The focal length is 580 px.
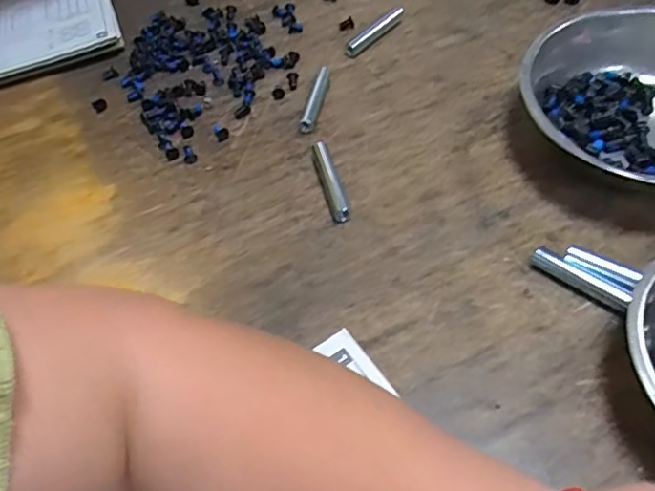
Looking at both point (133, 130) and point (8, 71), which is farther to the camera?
point (8, 71)

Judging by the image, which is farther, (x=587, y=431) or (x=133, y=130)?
(x=133, y=130)

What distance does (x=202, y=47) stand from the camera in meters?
0.674

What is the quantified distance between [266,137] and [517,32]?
31.2 centimetres

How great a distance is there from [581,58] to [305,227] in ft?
1.035

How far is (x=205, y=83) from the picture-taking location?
632mm

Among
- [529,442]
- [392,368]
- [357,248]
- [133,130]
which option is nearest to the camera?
[529,442]

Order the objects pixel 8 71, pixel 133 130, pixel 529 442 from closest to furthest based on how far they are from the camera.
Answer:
pixel 529 442, pixel 133 130, pixel 8 71

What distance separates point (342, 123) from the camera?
1.907 feet

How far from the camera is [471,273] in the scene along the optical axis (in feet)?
1.518

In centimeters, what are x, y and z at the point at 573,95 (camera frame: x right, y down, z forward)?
(23.0, -14.1, 54.3)

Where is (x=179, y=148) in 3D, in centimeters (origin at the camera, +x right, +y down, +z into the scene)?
(-14.6, -9.5, 57.2)

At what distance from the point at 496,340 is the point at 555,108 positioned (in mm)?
244

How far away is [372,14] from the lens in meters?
0.689

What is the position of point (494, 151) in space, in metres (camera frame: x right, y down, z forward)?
(0.156, -0.088, 0.543)

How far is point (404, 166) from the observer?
0.539m

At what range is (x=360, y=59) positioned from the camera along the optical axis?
64.4 cm

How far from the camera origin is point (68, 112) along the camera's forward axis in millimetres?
625

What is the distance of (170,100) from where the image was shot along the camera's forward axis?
0.615 m

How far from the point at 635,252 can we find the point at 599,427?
0.155m

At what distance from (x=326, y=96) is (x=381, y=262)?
0.216 m

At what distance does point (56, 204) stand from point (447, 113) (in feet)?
1.270

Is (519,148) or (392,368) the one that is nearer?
(392,368)
